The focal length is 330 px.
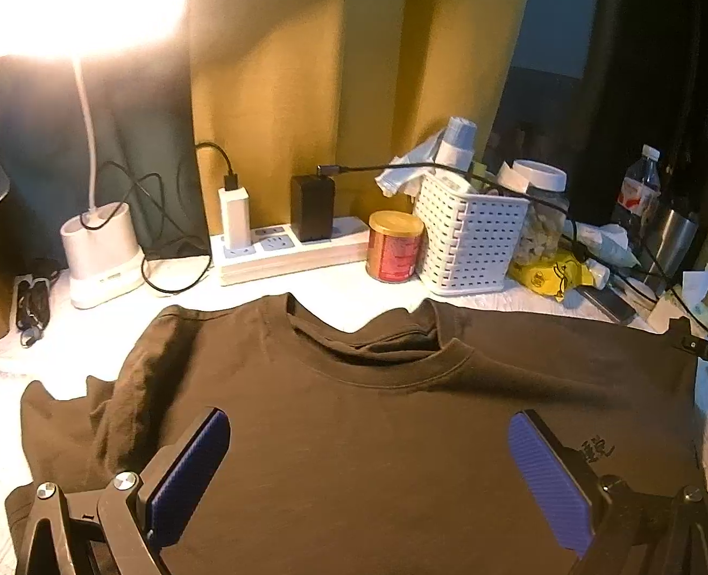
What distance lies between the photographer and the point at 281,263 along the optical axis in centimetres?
33.8

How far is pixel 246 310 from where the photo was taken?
278 millimetres

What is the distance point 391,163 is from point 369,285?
0.147 meters

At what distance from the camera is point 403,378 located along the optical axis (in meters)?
0.237

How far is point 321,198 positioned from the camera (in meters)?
0.334

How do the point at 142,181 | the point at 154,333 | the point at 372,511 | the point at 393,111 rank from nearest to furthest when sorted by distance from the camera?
the point at 372,511, the point at 154,333, the point at 142,181, the point at 393,111

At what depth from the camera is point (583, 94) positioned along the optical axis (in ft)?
2.051

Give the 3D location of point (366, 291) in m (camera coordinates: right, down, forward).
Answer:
(0.013, 0.004, 0.339)

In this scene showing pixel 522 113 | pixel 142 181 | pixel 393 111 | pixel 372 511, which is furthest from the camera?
pixel 522 113

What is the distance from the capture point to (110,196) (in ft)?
0.962

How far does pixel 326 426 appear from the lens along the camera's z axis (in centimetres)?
20.3

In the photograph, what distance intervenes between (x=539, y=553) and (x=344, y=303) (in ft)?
0.880

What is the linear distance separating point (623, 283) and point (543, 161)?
0.361 metres

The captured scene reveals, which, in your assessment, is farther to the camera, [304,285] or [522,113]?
[522,113]

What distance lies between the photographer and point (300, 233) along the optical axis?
348 mm

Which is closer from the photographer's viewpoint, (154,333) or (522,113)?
(154,333)

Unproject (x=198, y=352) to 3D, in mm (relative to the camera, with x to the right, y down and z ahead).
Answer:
(-127, 50, 243)

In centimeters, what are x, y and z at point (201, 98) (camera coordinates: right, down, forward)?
(-15.3, -19.2, 26.6)

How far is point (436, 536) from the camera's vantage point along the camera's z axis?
144mm

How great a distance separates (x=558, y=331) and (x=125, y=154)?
49.6 cm

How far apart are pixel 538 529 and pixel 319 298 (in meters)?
0.272

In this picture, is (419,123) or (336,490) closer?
(336,490)

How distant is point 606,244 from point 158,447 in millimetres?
511
